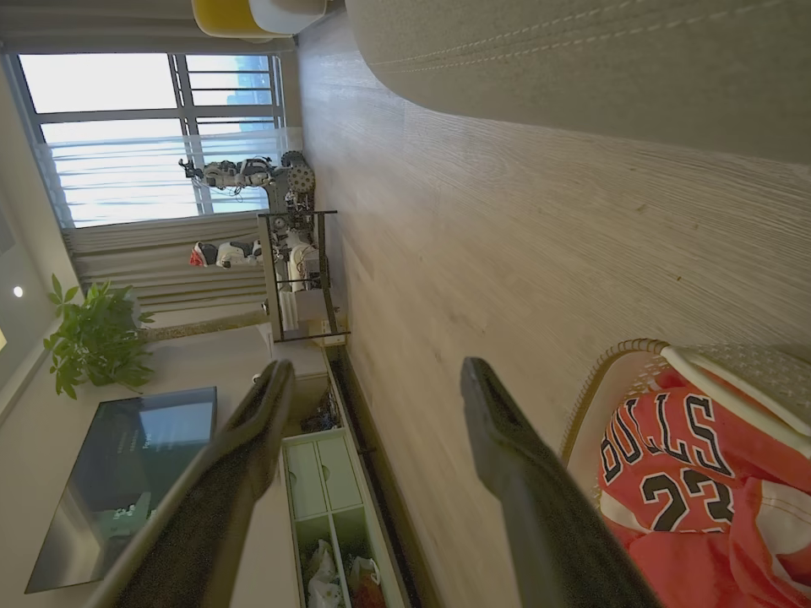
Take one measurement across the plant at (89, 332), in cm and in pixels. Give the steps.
True size ≈ 71.8 cm
Endpoints: (44, 340), (135, 325)
Apparent size = √((135 − 44)² + (340 − 325)²) = 92 px
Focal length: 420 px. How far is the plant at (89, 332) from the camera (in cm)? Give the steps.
Depth = focal length × true size / apparent size = 420 × 71.8 / 92 = 327.8 cm
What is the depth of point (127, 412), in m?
2.852
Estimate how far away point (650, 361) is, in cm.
36.8
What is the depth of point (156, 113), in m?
3.397
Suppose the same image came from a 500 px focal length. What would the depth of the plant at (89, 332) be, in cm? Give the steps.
Depth = focal length × true size / apparent size = 500 × 71.8 / 92 = 390.2 cm
